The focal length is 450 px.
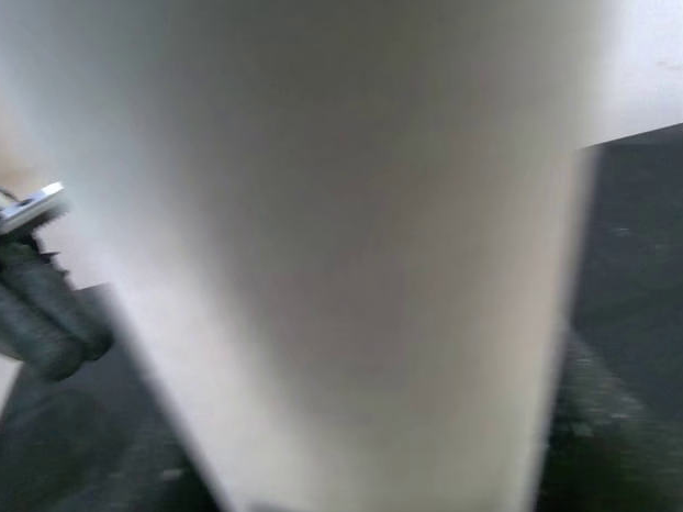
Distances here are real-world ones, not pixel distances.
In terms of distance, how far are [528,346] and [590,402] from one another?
1.7 centimetres

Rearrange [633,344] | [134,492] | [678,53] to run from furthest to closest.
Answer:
[678,53] > [633,344] > [134,492]

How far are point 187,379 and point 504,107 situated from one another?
5.3 cm

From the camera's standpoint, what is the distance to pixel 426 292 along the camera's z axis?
0.051 m

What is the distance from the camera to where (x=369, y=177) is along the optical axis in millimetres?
46

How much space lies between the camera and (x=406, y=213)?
0.047 m

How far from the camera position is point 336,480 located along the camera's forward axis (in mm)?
67

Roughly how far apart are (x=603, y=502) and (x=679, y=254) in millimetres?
328

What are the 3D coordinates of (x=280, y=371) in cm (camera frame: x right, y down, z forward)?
(-0.8, 1.5, 5.8)

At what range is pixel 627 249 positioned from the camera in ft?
1.073

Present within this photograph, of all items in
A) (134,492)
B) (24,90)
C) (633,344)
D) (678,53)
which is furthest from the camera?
(678,53)

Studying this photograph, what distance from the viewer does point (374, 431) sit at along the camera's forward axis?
6.1 centimetres

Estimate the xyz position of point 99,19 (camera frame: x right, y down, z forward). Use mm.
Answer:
(-19, -19, 34)

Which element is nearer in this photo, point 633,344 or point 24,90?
point 24,90

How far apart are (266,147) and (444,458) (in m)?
0.051

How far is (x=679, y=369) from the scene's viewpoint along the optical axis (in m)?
0.241

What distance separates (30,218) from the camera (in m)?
0.209

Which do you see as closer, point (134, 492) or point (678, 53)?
point (134, 492)

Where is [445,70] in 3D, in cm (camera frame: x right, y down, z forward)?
(0.9, -1.7, 4.0)

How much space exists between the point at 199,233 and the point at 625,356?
27.4 cm

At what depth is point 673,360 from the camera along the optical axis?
24.6cm

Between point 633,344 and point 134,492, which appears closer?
point 134,492

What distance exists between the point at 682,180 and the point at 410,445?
1.501 feet
